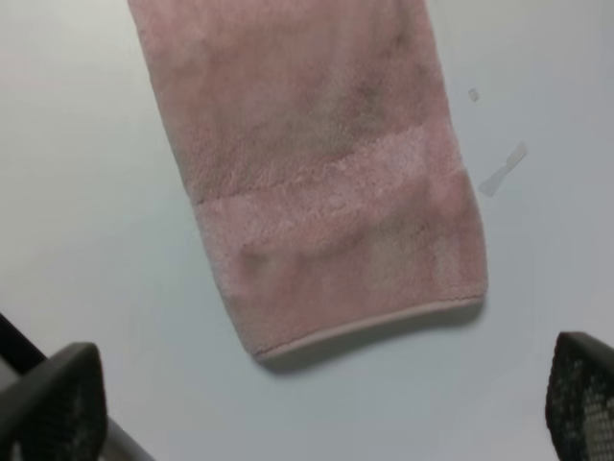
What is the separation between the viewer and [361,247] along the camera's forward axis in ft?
1.123

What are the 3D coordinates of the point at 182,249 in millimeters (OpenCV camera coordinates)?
(-77, 10, 355)

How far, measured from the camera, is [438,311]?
1.210ft

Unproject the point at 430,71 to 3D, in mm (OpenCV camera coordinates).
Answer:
(73, -97, 354)

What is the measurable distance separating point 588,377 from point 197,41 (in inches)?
11.45

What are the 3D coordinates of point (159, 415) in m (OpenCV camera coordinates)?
(-0.089, 0.110, 0.353)

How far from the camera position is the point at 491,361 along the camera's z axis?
1.216 ft

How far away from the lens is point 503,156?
0.376m

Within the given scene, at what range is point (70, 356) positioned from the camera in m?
0.112

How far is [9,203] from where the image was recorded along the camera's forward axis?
1.138ft

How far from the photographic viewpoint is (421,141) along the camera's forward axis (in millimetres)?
352

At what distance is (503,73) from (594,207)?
10.5 cm

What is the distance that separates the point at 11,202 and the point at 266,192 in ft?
0.493

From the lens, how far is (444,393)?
367 mm

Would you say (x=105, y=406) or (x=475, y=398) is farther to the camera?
(x=475, y=398)

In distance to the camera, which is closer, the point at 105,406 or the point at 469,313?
the point at 105,406

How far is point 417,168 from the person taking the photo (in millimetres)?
350

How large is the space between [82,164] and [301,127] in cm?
13.2

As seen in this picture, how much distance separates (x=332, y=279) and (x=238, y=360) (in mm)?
79

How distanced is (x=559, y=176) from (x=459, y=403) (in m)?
0.159
